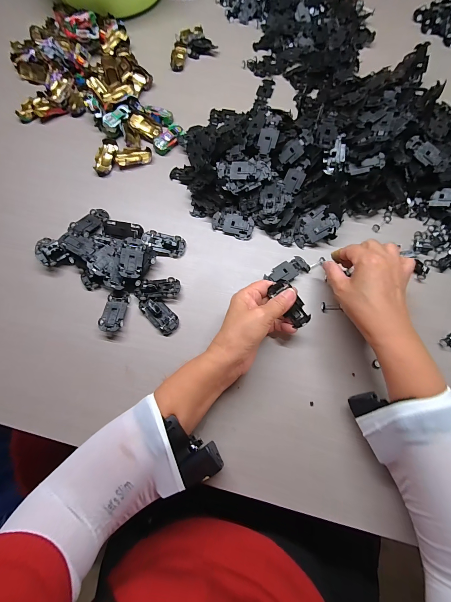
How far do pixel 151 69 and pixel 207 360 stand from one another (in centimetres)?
60.2

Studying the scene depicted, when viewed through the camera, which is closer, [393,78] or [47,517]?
[47,517]

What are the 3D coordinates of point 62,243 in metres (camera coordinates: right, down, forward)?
(-0.236, -0.083, 0.382)

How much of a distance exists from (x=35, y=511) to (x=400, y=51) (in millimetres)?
941

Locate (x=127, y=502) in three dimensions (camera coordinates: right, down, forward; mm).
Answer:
(-100, 205, 268)

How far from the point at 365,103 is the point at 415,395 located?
415 millimetres

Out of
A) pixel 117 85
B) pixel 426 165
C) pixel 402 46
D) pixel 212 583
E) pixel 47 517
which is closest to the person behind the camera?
pixel 47 517

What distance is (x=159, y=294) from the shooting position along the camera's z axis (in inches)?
14.77

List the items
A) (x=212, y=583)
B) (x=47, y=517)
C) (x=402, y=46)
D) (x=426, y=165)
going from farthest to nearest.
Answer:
(x=402, y=46) > (x=426, y=165) > (x=212, y=583) > (x=47, y=517)

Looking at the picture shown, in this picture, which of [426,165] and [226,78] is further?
[226,78]

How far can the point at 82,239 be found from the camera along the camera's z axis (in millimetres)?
391

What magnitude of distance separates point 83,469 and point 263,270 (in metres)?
0.322

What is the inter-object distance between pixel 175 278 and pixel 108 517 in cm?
27.9

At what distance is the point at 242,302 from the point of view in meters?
0.313

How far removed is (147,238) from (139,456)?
0.286 metres

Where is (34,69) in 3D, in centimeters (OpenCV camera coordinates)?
(-38.2, -46.4, 52.8)

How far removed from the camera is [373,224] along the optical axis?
1.368ft

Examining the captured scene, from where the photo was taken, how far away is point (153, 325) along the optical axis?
0.367 meters

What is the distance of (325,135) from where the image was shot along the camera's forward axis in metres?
0.396

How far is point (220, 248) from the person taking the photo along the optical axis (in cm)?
40.8

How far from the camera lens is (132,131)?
479mm

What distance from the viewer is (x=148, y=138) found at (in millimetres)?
473

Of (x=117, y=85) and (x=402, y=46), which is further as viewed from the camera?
(x=402, y=46)
